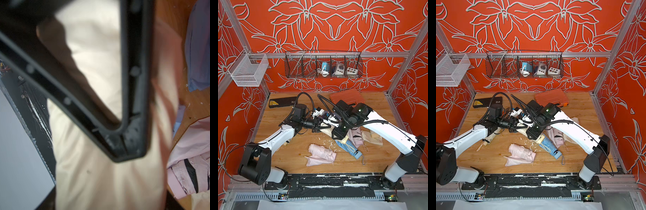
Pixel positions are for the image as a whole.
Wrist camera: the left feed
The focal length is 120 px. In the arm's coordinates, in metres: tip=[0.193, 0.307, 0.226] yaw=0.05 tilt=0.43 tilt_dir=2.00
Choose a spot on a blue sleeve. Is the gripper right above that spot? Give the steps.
Blue sleeve: at (200, 46)
Going straight down, the gripper lands at: (124, 117)
Offset right in the picture: about 0.147 m
Offset up in the picture: about 0.144 m
Picture right, in the arm's axes = (cos(yaw), sin(yaw)) = (cos(0.05), sin(0.05)) = (0.999, 0.050)
Picture up, in the arm's axes = (-sin(yaw), cos(yaw)) = (-0.050, 0.999)
Move = offset right * picture right + offset up * picture up = 0.147 * (0.999, 0.050) + 0.144 * (-0.050, 0.999) = (0.140, 0.151) m
Target = tip + move = (0.193, 0.307) + (0.140, 0.151) = (0.333, 0.458) m
Length of the move = sqrt(0.140^2 + 0.151^2) = 0.206 m
Lined up (within 0.02 m)? 0.206 >= 0.02, so no
